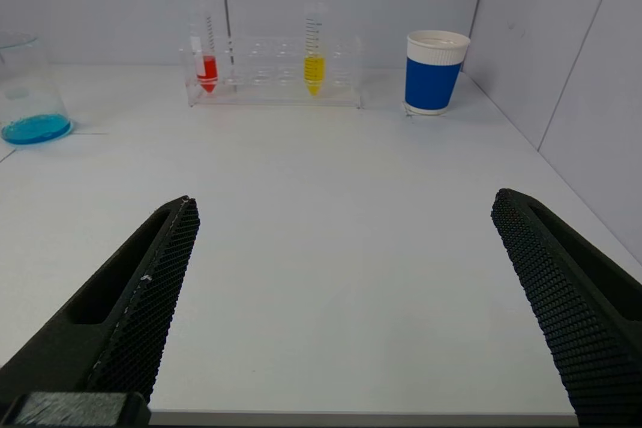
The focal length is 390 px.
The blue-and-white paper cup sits 0.463 m from the camera.
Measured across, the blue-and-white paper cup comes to 0.064 m.
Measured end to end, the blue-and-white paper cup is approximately 0.110 m.
